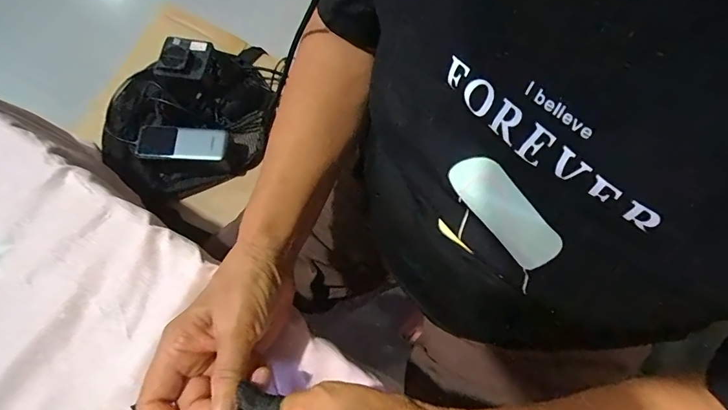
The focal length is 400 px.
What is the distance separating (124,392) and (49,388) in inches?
2.29

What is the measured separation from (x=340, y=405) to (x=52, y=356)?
0.245 meters

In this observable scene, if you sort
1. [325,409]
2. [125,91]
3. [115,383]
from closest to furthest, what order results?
[325,409] → [115,383] → [125,91]

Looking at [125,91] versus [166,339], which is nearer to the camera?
[166,339]

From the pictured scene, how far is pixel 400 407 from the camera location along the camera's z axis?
0.232m

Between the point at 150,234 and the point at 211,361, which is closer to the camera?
the point at 211,361

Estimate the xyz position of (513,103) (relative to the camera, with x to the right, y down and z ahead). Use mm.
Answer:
(76, -52, 204)

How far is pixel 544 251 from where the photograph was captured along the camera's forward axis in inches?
9.05

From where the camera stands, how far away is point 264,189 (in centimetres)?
31.2

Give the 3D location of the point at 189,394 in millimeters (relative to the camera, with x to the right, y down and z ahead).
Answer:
(-113, 123, 256)

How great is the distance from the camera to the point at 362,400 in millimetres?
231

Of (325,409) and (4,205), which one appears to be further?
(4,205)

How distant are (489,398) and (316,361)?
0.746ft

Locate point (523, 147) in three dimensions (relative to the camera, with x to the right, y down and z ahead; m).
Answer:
(0.082, -0.029, 0.205)

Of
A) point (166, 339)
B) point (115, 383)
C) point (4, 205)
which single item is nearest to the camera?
point (166, 339)

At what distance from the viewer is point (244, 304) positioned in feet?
0.862

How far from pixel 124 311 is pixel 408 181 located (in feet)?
0.828

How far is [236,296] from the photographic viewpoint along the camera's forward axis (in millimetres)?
265

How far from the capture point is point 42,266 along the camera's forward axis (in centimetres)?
32.9

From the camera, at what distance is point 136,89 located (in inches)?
23.70

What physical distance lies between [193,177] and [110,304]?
0.315 m

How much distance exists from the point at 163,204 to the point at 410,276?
15.59 inches

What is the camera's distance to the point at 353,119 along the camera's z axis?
34.6cm
